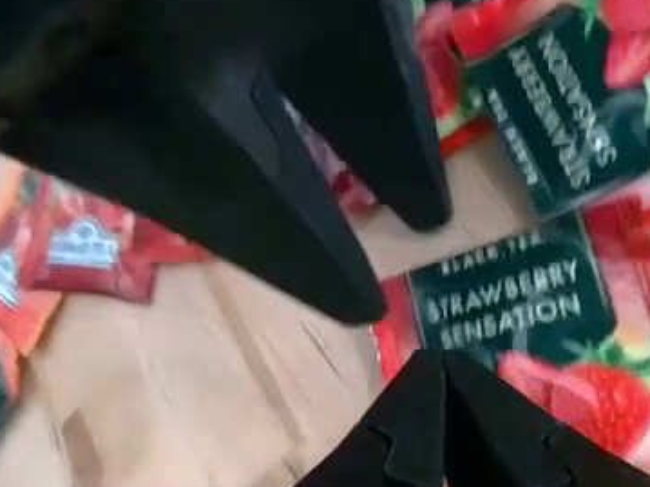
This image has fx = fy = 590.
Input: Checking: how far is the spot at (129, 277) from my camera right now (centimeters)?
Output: 20.3 centimeters
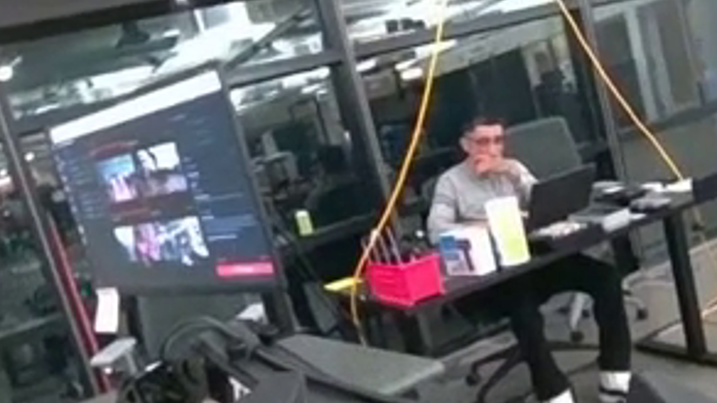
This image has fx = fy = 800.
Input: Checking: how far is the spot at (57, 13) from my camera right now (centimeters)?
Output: 351.9 centimeters
